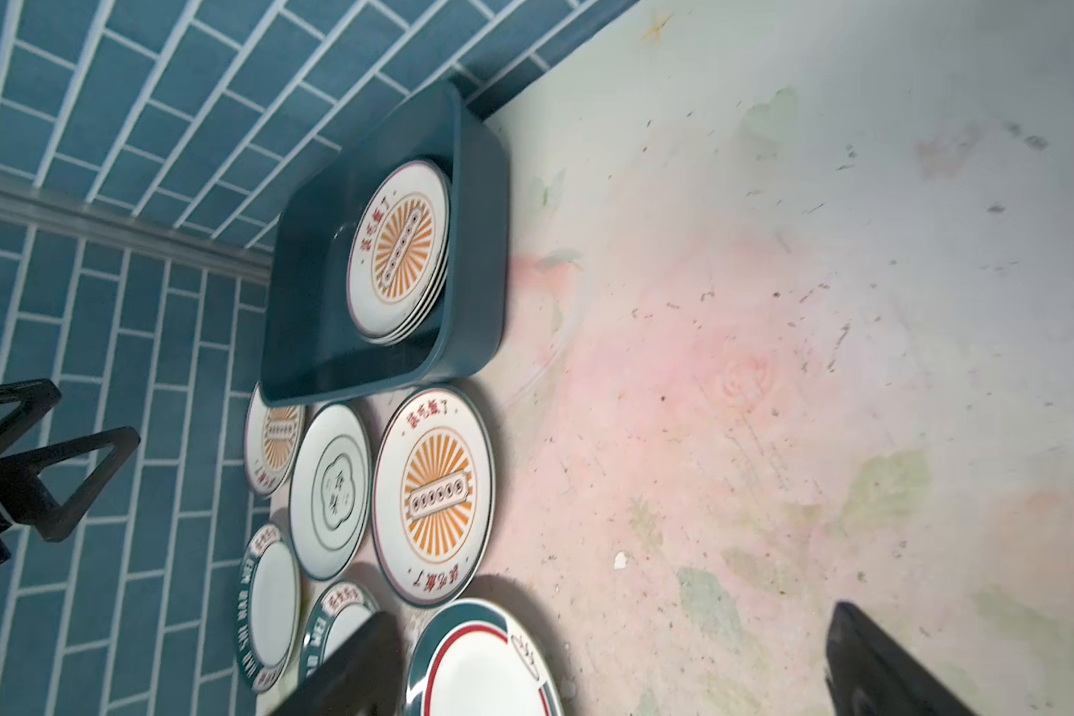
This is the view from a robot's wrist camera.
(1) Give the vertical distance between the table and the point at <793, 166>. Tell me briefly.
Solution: Relative to the table, the height of the point at <793, 166> is 0.000 meters.
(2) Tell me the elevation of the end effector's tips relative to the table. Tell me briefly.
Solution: The fingertips are 0.203 meters off the table.
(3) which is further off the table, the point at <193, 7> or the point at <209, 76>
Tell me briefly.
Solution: The one that's higher is the point at <193, 7>.
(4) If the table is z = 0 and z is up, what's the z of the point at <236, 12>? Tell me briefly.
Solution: Measured up from the table, the point at <236, 12> is at 0.188 meters.
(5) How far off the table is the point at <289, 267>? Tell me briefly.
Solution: Relative to the table, the height of the point at <289, 267> is 0.066 meters.
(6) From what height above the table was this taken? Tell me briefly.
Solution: The lens's height over the table is 0.286 meters.
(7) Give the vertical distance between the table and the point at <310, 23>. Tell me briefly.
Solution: Measured up from the table, the point at <310, 23> is at 0.147 meters.
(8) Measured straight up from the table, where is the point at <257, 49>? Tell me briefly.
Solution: Measured up from the table, the point at <257, 49> is at 0.165 meters.
